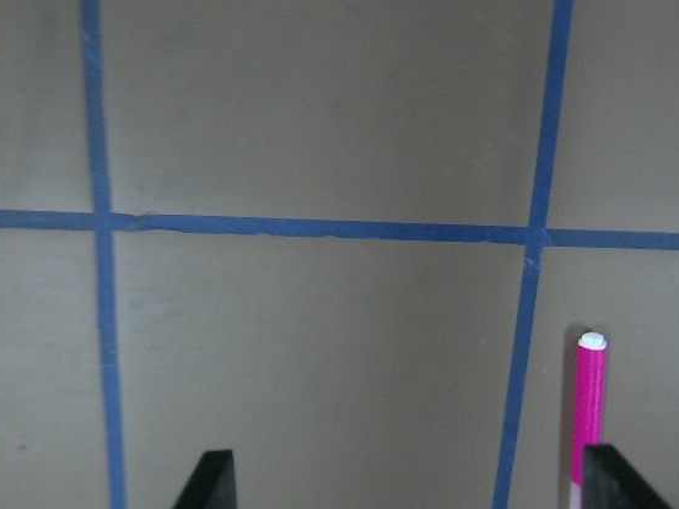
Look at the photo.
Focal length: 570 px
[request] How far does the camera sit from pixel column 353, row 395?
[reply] 13.3 in
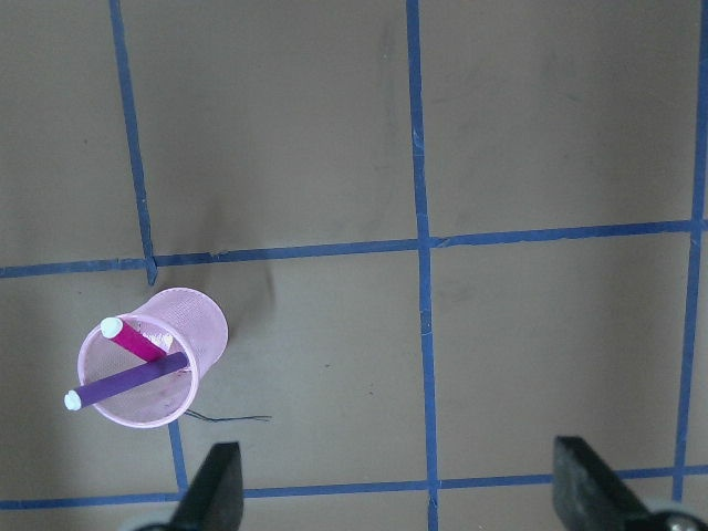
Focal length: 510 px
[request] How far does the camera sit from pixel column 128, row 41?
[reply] 16.6 in
